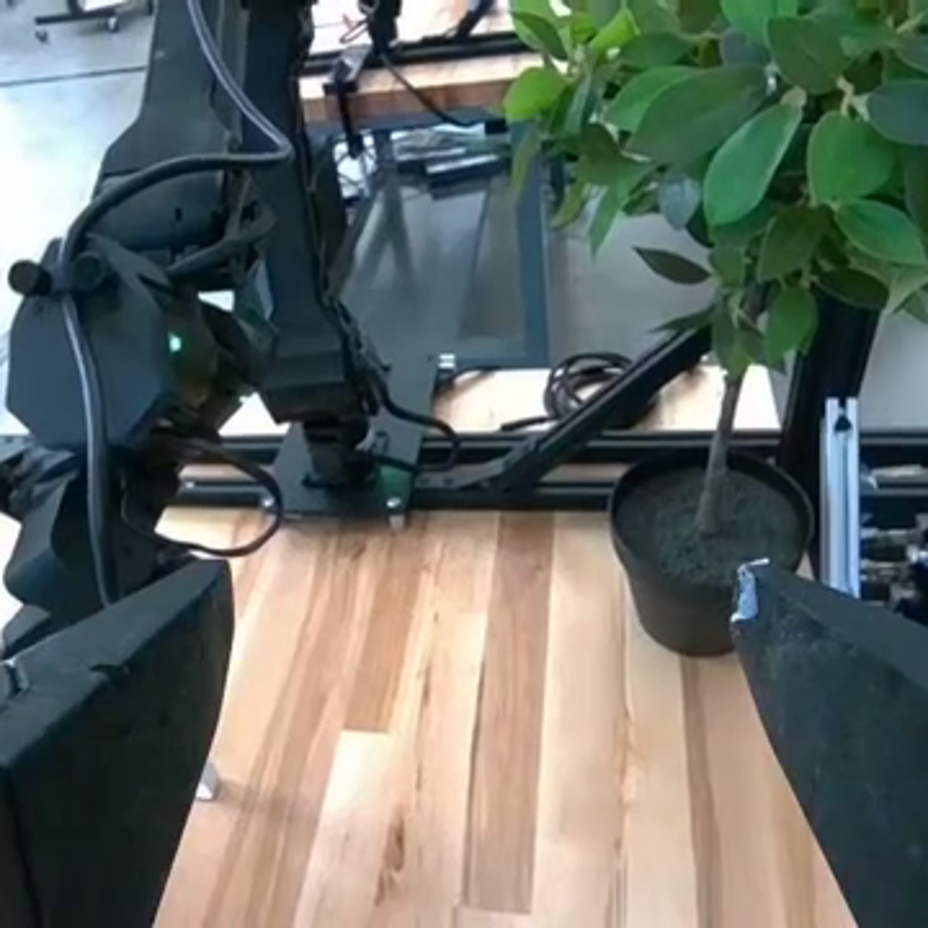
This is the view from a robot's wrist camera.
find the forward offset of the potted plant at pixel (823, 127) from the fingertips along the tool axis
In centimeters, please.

The potted plant at pixel (823, 127) is 20.7 centimeters ahead.

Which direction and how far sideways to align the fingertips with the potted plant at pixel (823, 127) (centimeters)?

Something like 12.8 centimeters right.

